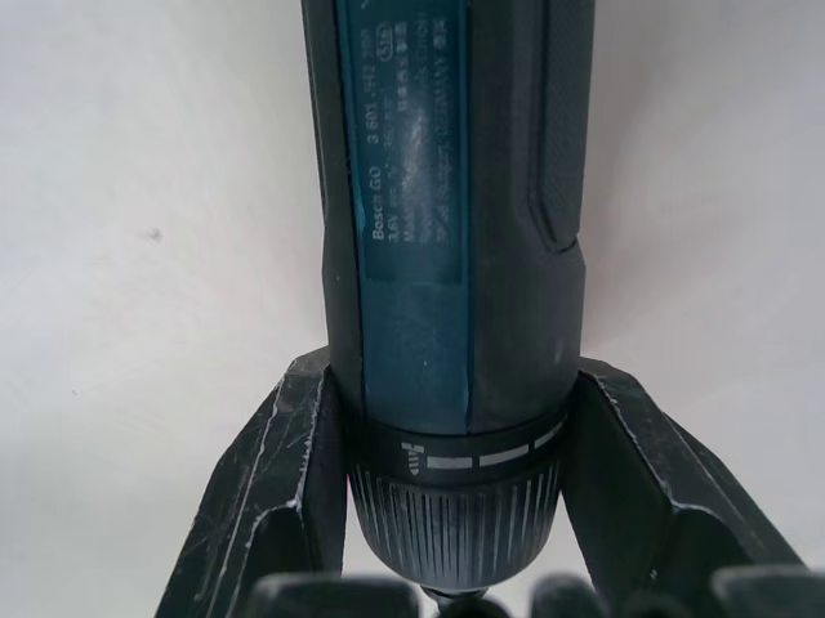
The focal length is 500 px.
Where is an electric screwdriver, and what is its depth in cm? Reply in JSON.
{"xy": [451, 102], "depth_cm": 5.6}
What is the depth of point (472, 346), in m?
0.064
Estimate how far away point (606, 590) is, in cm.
7.7
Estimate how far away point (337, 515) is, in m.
0.076
